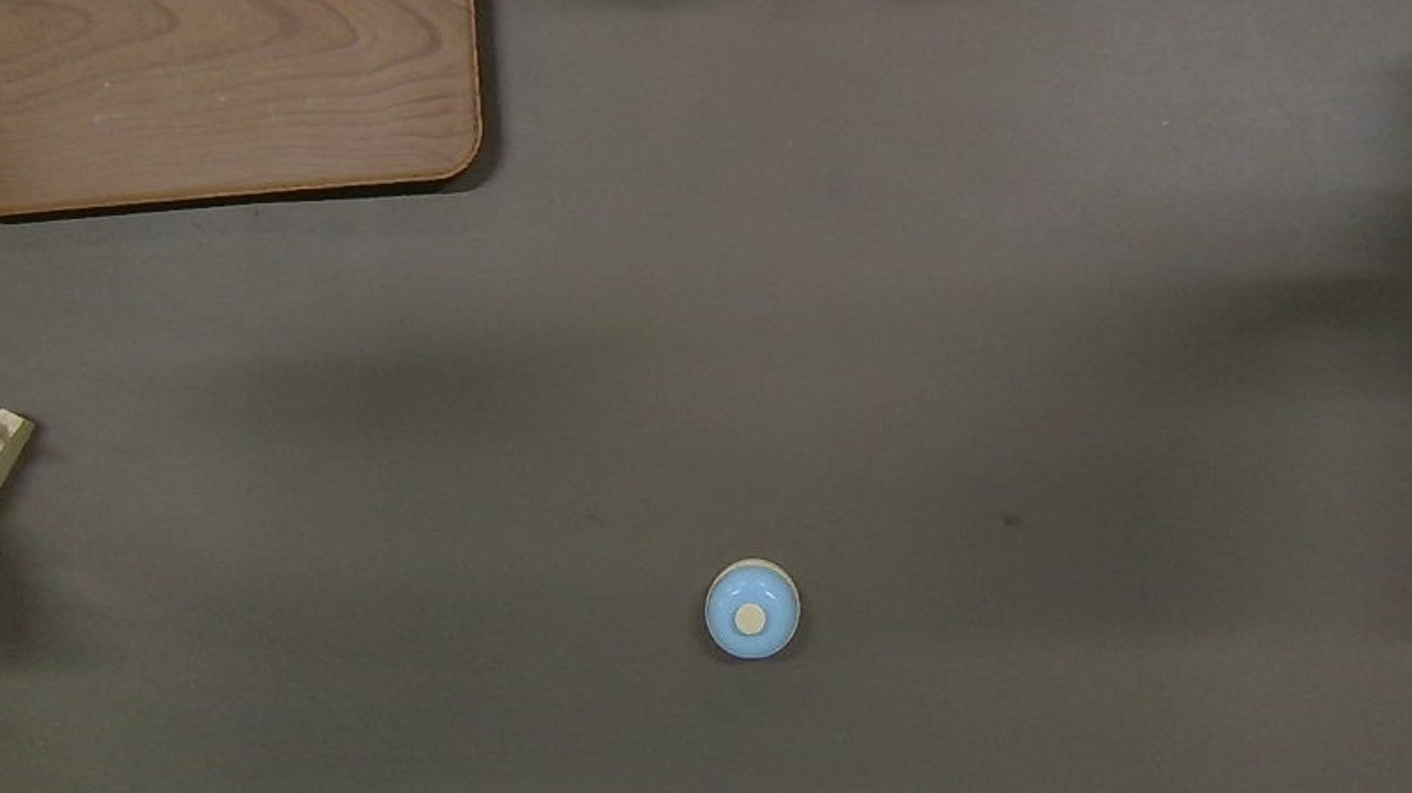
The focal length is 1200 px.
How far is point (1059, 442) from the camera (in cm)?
84.5
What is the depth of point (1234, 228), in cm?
85.2
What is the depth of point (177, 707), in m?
0.82
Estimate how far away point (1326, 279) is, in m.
0.85
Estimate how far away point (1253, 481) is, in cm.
84.1
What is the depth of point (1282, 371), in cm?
84.7
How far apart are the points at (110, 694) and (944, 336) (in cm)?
61.9
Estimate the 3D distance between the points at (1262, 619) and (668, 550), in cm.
41.4
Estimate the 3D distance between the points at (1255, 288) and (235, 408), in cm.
72.0
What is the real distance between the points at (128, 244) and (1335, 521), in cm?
86.7
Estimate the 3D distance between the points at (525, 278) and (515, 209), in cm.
5.0
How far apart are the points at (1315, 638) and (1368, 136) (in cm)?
35.4
